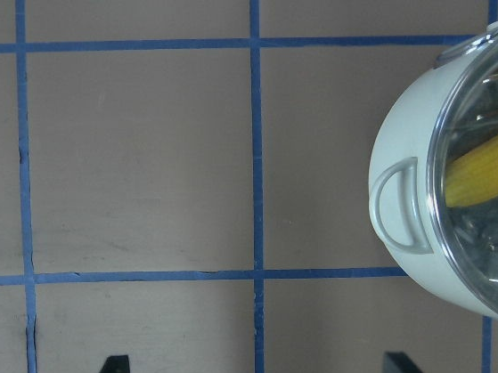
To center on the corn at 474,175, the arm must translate right.
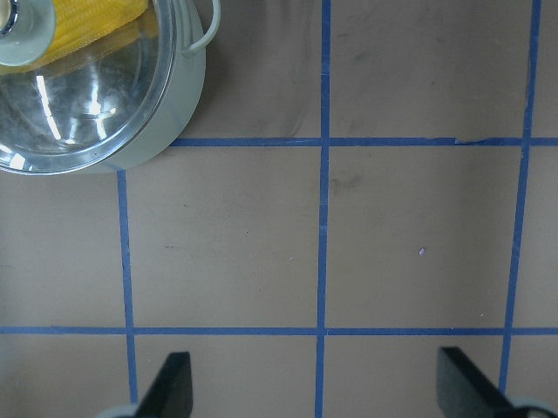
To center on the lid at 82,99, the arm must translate left.
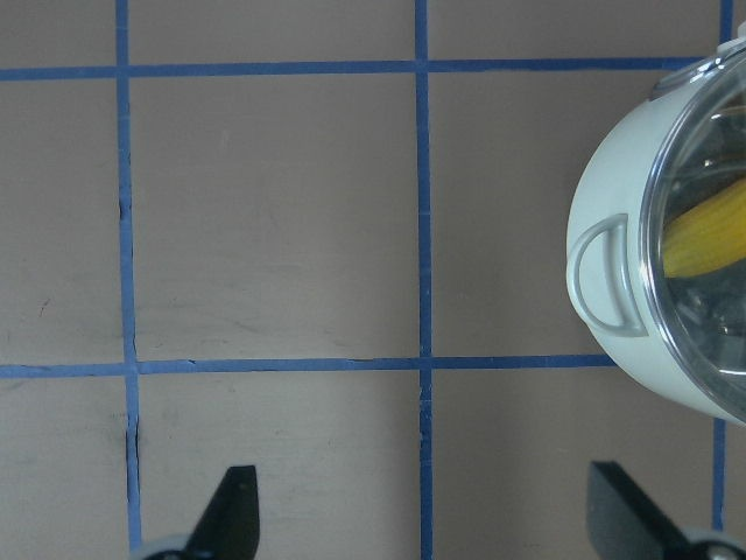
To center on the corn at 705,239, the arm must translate right.
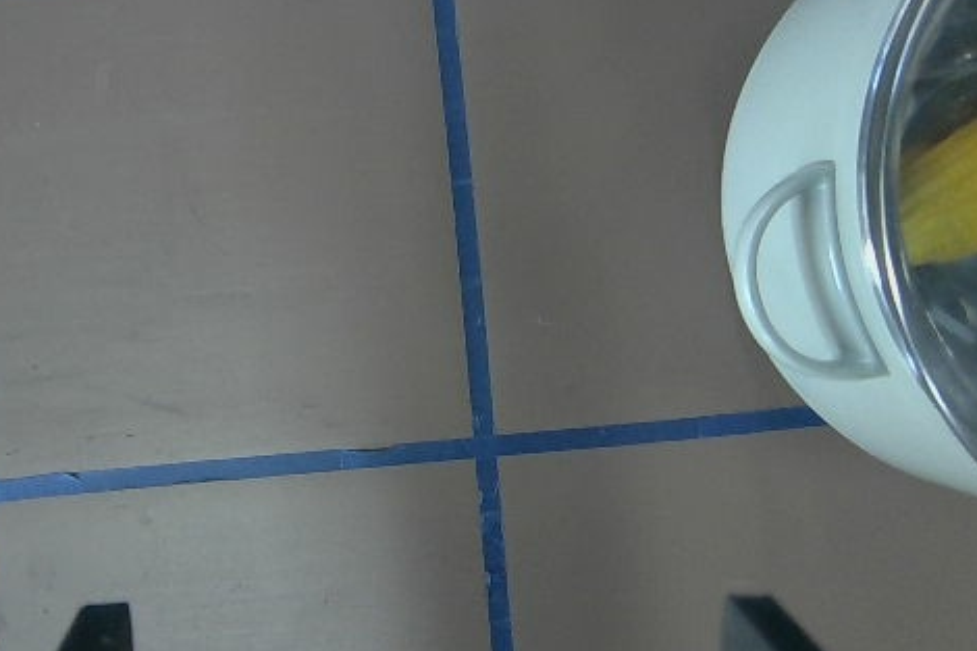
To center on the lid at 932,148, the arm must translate right.
